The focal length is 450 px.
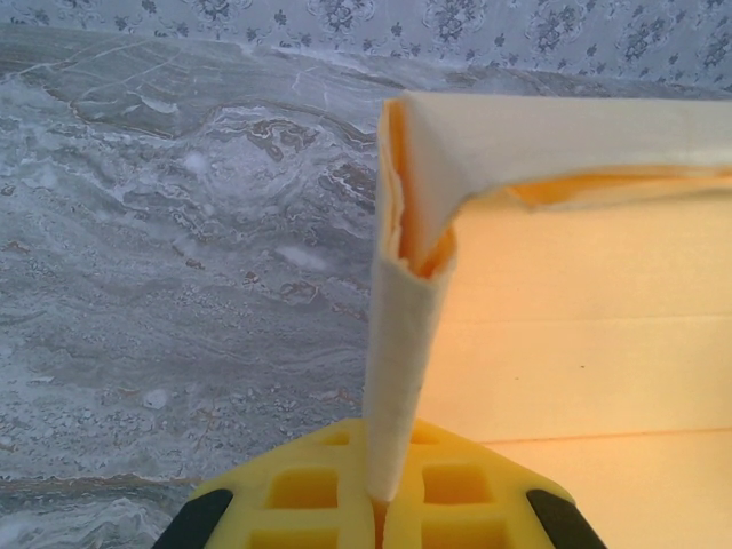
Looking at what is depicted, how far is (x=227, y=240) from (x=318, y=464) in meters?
0.23

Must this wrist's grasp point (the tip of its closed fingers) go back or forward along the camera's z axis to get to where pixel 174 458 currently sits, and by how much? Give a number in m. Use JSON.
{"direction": "forward", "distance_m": 0.111}

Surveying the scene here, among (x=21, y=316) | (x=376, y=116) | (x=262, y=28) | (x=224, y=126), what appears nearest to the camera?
(x=21, y=316)

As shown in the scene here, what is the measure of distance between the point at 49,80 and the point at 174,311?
0.24m

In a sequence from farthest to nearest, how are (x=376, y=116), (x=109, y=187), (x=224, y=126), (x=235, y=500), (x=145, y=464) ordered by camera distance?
(x=376, y=116)
(x=224, y=126)
(x=109, y=187)
(x=145, y=464)
(x=235, y=500)

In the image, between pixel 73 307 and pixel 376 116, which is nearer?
pixel 73 307

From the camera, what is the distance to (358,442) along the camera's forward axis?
3.00 inches

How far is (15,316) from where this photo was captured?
0.23 metres

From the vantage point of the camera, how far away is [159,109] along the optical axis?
342 mm

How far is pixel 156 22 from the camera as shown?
1.346 ft

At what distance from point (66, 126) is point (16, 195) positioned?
0.07 meters

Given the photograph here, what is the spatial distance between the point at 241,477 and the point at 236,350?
0.18 m

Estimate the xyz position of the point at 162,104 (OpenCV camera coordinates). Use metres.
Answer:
(-0.162, -0.133, 0.347)

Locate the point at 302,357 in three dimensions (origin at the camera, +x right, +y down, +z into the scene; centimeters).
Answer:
(-3.7, 4.5, 24.4)

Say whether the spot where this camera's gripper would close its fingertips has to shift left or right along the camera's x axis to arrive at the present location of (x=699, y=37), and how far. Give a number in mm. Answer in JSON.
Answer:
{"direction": "right", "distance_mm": 378}

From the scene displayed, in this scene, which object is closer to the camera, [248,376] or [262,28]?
[248,376]

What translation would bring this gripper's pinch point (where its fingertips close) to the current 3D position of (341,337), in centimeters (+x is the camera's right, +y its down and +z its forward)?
(-1.8, 0.1, 16.2)

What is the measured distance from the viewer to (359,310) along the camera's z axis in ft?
0.88

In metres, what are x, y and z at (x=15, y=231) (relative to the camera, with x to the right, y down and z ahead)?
(-0.207, -0.025, 0.258)

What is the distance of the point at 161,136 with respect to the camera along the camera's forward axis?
1.065 feet

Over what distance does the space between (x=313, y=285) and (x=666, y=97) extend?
0.48 meters

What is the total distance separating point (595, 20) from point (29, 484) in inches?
23.72

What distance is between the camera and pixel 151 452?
20.3cm

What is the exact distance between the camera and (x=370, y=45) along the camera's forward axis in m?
0.46

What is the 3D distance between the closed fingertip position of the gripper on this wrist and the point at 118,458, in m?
0.16

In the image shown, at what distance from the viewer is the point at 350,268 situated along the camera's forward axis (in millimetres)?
285

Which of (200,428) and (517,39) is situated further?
(517,39)
